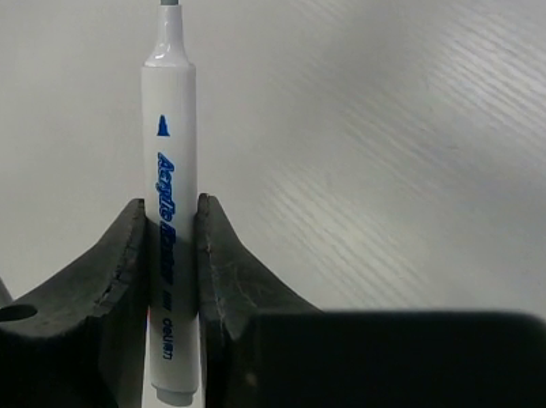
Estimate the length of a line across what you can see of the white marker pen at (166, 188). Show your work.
Physical size ≈ 1.2 cm
Opposite edges: (146, 188), (196, 188)
Apparent size = 196 − 146 = 50 px
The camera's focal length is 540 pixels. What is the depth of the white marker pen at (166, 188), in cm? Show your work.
Depth = focal length × physical size ÷ apparent size = 540 × 1.2 ÷ 50 = 13.0 cm
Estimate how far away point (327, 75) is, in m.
0.25
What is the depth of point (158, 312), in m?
0.13
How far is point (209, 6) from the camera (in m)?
0.30
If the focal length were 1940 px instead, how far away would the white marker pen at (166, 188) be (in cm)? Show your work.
Depth = focal length × physical size ÷ apparent size = 1940 × 1.2 ÷ 50 = 46.6 cm
